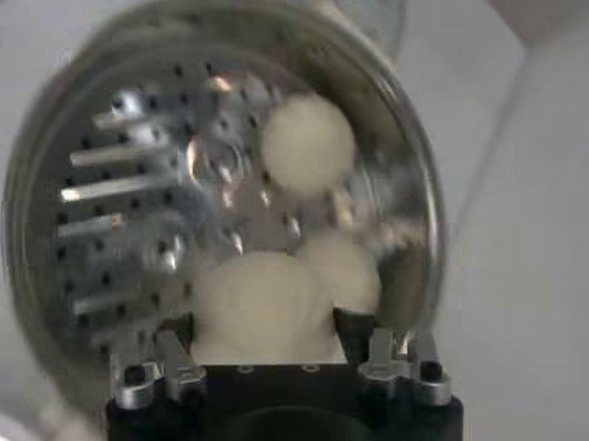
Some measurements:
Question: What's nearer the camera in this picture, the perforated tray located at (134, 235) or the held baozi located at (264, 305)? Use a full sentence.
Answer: Depth-wise, of the perforated tray located at (134, 235) and the held baozi located at (264, 305), the nearer is the held baozi.

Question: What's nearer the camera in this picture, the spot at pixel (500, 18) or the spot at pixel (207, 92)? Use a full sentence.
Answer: Depth-wise, of the spot at pixel (500, 18) and the spot at pixel (207, 92), the nearer is the spot at pixel (207, 92).

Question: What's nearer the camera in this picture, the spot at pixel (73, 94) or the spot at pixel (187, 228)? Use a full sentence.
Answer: Depth-wise, of the spot at pixel (73, 94) and the spot at pixel (187, 228), the nearer is the spot at pixel (73, 94).

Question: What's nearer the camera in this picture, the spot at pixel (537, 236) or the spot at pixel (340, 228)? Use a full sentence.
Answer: Depth-wise, of the spot at pixel (537, 236) and the spot at pixel (340, 228), the nearer is the spot at pixel (340, 228).

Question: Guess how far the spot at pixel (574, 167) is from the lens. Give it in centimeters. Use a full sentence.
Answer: Looking through the camera, the spot at pixel (574, 167) is about 56.4 cm away.

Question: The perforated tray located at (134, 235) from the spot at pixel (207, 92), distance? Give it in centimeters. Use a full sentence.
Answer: The segment joining the perforated tray located at (134, 235) and the spot at pixel (207, 92) has a length of 12.1 cm.

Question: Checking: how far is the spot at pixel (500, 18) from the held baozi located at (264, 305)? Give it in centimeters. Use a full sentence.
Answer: The vector from the spot at pixel (500, 18) to the held baozi located at (264, 305) has a length of 67.6 cm.

